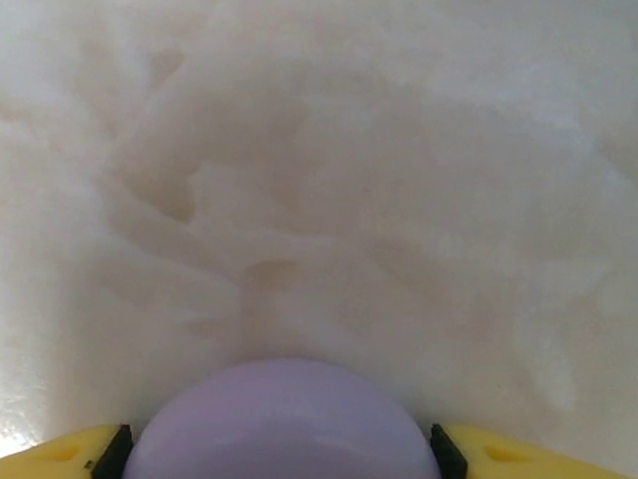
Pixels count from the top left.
the lilac case at (282, 472) observed depth = 0.073 m
distance between the lilac case at (282, 472) and pixel (518, 283) = 0.047 m
pixel (542, 429) depth estimate = 0.097 m
depth of pixel (348, 210) = 0.087 m
pixel (597, 359) camera range = 0.095 m
pixel (175, 173) distance to camera = 0.084 m
pixel (467, 73) distance to camera = 0.085 m
